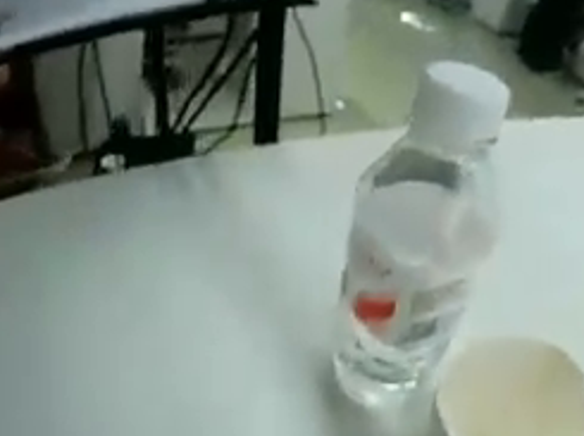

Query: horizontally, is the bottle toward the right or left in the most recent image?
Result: Right.
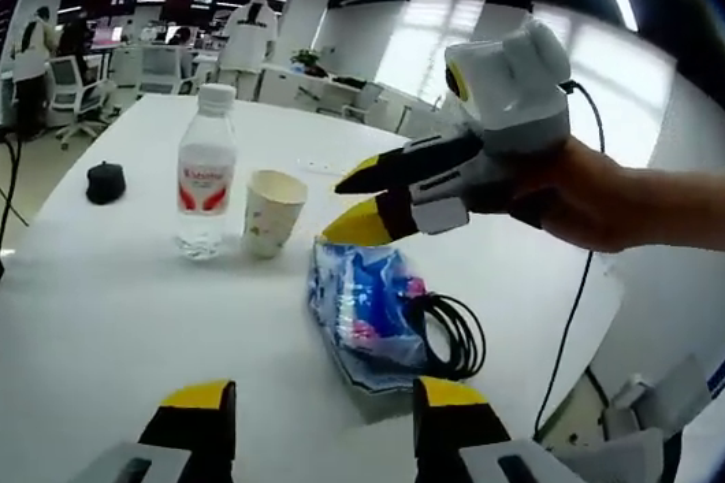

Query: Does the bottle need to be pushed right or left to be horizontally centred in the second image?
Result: Right.
